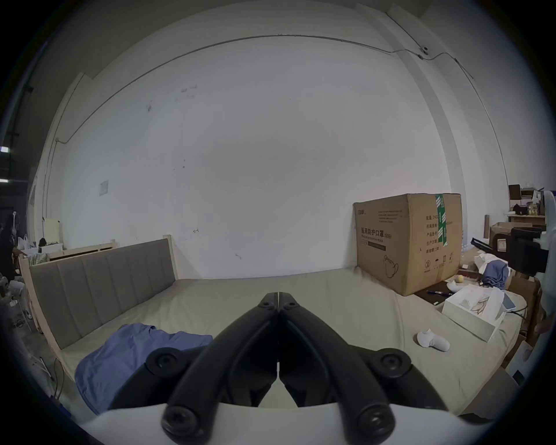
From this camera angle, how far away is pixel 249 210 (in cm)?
120.3

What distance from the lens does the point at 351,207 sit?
119.8 cm

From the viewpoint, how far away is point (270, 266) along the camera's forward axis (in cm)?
121.4

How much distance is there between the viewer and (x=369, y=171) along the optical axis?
46.68 inches

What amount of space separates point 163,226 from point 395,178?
6.796 feet

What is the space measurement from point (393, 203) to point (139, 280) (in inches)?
59.97

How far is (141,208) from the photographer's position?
1.194 m

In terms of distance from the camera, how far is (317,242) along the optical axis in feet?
3.964

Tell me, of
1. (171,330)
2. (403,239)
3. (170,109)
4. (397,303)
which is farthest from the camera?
(170,109)

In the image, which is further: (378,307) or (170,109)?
(170,109)

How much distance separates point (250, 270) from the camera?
1216 millimetres

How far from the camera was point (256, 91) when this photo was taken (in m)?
1.168

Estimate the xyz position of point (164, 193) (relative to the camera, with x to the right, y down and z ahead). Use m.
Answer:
(-0.996, -0.262, 1.196)

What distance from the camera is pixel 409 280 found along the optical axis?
59.6cm

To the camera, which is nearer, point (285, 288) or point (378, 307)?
point (378, 307)

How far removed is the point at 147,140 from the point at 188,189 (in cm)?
80.0

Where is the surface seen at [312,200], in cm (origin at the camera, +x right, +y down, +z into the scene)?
(25.3, -16.5, 119.8)

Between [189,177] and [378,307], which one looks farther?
[189,177]

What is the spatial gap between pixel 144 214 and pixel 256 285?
48.02 inches

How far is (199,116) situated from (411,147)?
2058mm

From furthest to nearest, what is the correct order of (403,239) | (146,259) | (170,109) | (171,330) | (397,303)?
(170,109)
(146,259)
(403,239)
(397,303)
(171,330)

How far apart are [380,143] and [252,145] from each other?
112.7 centimetres

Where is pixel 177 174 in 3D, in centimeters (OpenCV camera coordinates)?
(-85.4, -41.5, 119.3)
